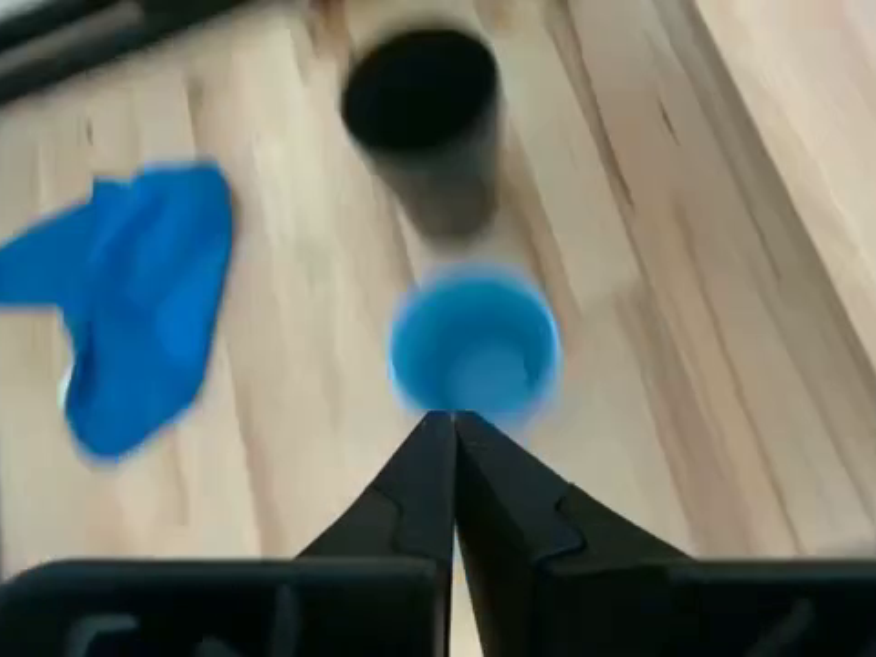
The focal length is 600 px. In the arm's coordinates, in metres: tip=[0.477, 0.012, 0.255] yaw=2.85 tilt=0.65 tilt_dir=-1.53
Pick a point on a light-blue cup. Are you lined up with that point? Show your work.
Light-blue cup: pixel (473, 347)
Where the gripper would land if lowered straight down: (529, 470)
Offset right in the image ≈ -0.029 m
Offset up in the image ≈ 0.072 m
Image right, in the arm's axes = (cos(yaw), sin(yaw)) = (cos(2.85), sin(2.85)) = (-0.958, 0.287)
Image up, in the arm's axes = (-sin(yaw), cos(yaw)) = (-0.287, -0.958)
Move = offset right × image right + offset up × image up = -0.029 × (-0.958, 0.287) + 0.072 × (-0.287, -0.958) = (0.007, -0.077) m
Target = tip + move = (0.477, 0.012) + (0.007, -0.077) = (0.484, -0.065) m
Length of the move = √(0.007² + (-0.077)²) = 0.077 m
Lined up (within 0.02 m)? 0.077 ≥ 0.02, so no
